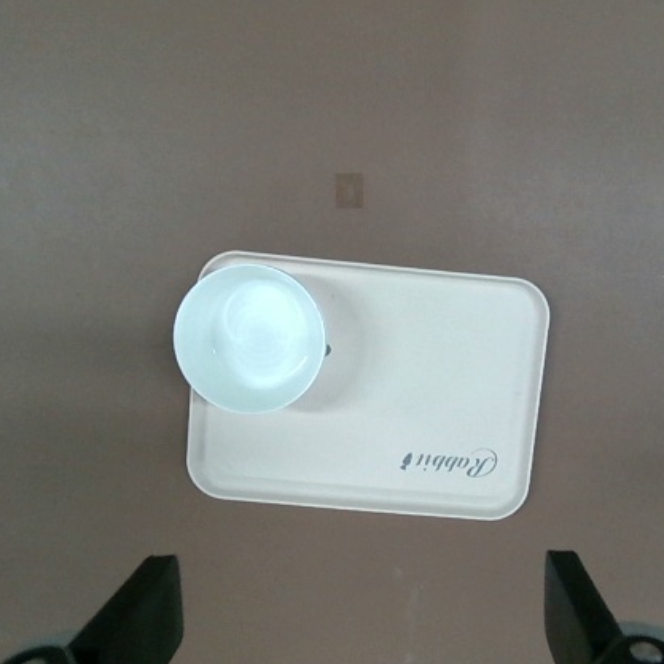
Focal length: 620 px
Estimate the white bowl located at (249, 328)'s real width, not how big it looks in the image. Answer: 11.8 centimeters
